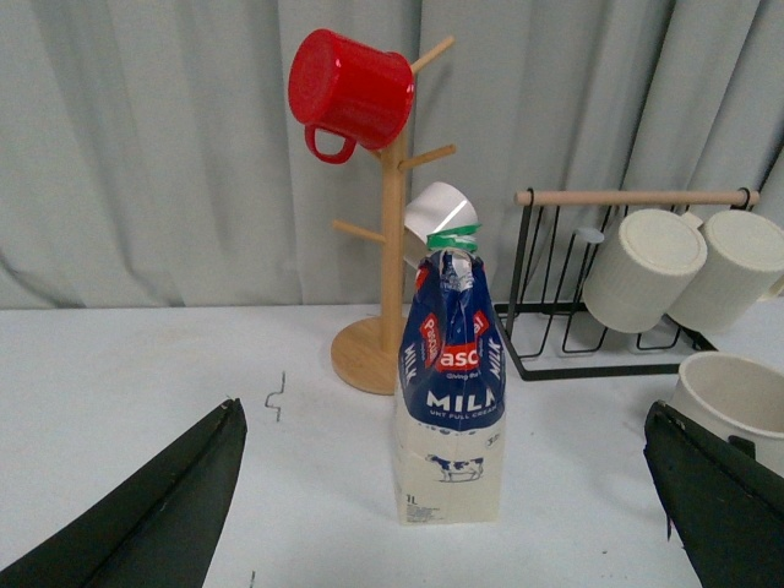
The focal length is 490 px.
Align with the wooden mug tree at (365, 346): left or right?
left

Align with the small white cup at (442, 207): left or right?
right

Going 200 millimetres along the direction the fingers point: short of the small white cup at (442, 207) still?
yep

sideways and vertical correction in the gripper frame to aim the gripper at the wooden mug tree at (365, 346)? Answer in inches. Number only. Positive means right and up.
[-1.4, -9.2]

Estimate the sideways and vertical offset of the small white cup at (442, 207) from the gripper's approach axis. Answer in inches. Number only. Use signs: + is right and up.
[1.6, -3.4]

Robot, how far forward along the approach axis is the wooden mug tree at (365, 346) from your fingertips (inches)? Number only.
13.9

